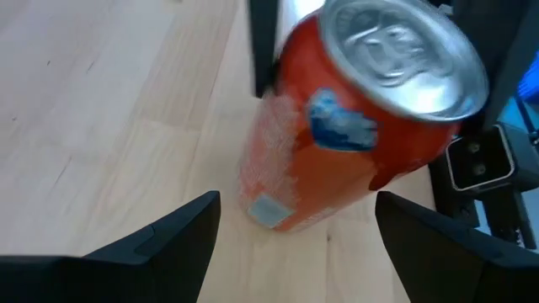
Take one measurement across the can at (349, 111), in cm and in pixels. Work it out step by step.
Actual size ≈ 6.0 cm
Endpoints: (301, 21), (388, 183)
Apparent size = √((388 - 301)² + (183 - 21)²) = 184 px
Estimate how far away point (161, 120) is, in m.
0.183
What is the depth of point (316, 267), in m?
0.168
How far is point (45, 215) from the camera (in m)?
0.141
